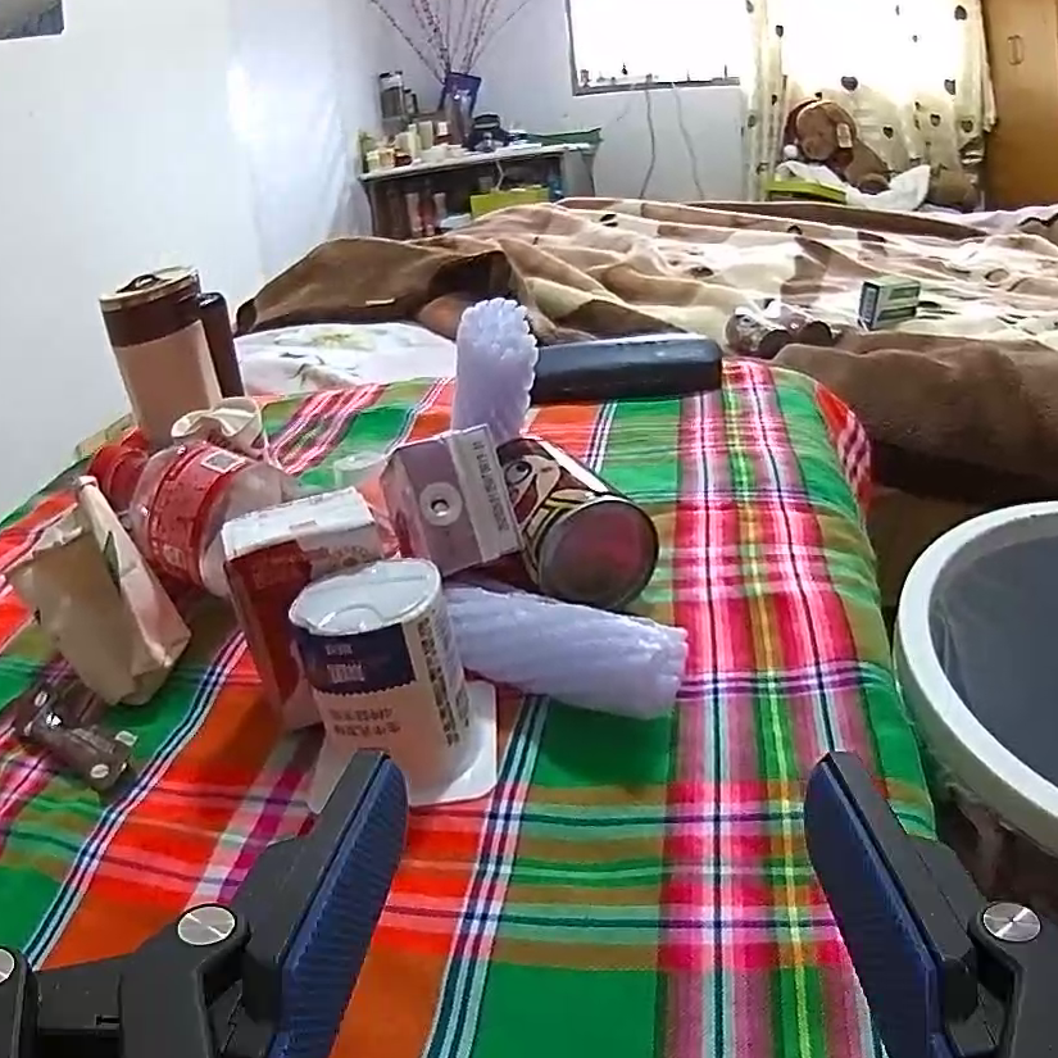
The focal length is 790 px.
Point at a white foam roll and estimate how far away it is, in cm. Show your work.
Location: (585, 655)
Edges: (549, 695), (570, 604)
Span in pixels = √((570 − 549)² + (695 − 604)²) = 93 px
Real span ≈ 3.0 cm
Distance from the camera = focal length × real span / span in pixels = 790 × 3.0 / 93 = 25.5 cm
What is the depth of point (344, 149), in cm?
220.8
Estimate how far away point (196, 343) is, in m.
0.541
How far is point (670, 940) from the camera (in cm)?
18.2
